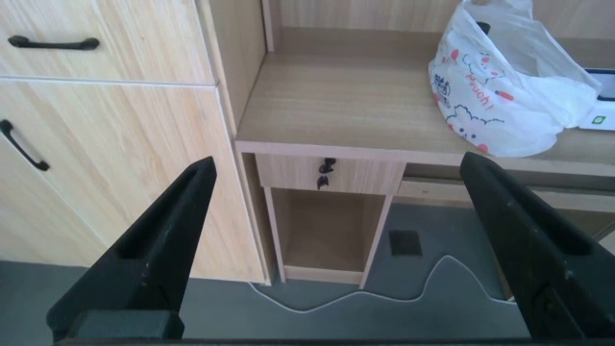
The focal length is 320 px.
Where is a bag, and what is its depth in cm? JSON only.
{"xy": [509, 86], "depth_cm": 48.1}
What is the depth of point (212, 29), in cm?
42.0
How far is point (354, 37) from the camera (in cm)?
77.2
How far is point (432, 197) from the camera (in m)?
0.641
